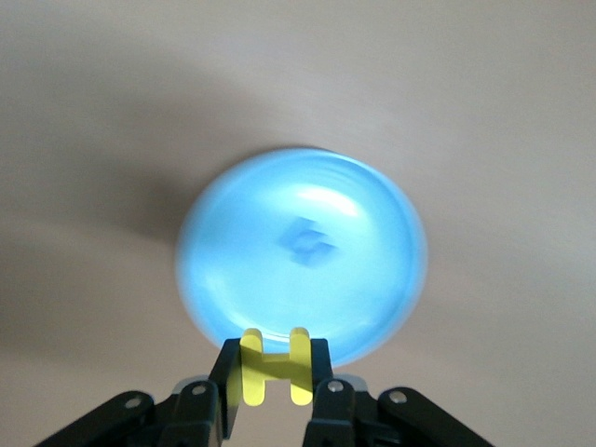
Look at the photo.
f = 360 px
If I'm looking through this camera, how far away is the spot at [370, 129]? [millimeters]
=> 293 millimeters
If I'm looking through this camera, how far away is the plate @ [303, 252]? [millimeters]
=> 309 millimeters
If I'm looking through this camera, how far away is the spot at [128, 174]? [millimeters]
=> 280 millimeters
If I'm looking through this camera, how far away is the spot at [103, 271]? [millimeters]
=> 299 millimeters
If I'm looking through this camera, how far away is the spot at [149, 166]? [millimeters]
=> 280 millimeters
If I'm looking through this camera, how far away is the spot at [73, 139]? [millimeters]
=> 267 millimeters
